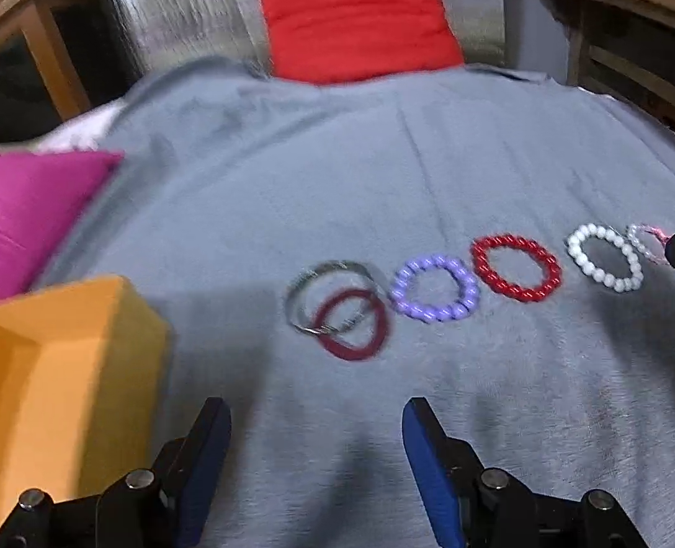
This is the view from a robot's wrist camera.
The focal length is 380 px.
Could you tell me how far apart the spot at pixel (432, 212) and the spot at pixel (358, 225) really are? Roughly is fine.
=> The distance is about 6 centimetres.
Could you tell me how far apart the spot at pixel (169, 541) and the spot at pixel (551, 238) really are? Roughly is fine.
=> The distance is about 30 centimetres.
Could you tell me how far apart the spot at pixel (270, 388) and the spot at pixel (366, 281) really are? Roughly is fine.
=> The distance is about 10 centimetres.
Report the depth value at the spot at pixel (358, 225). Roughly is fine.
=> 31 centimetres.
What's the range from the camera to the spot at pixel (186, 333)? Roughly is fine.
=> Approximately 26 centimetres.
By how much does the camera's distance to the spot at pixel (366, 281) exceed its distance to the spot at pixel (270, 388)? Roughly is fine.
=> The spot at pixel (366, 281) sits 4 centimetres further back.
